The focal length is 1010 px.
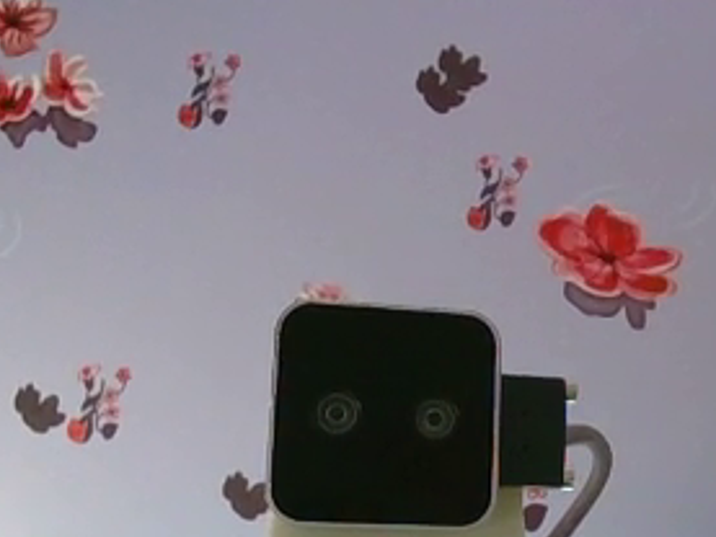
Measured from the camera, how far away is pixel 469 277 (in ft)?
2.65

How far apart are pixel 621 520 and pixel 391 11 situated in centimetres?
44.8

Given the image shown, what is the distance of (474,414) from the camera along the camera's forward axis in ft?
0.62

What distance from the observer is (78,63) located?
875 mm

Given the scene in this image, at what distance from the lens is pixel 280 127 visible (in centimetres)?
84.7

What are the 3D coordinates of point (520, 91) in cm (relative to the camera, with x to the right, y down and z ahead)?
(13.2, -14.2, 82.7)

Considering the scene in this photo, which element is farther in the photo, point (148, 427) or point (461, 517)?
point (148, 427)

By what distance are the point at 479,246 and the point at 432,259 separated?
0.04 m

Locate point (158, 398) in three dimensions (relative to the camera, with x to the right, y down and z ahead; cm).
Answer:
(-15.3, 10.4, 82.7)

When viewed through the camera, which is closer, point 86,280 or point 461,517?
point 461,517

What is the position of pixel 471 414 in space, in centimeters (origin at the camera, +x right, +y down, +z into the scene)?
(2.1, 2.7, 18.8)

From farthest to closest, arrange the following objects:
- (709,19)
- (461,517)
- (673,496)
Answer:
1. (709,19)
2. (673,496)
3. (461,517)

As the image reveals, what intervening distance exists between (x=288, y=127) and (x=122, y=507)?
1.073 ft

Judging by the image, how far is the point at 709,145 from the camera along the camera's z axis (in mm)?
800

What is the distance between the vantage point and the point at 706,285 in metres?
0.78

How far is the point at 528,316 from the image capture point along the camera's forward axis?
0.80 m

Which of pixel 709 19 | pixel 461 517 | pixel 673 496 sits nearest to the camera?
pixel 461 517

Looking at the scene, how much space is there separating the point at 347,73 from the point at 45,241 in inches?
10.74

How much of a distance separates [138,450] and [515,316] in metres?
0.32

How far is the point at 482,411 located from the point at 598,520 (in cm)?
62.0

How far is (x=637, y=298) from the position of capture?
788mm

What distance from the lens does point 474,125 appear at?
0.83m
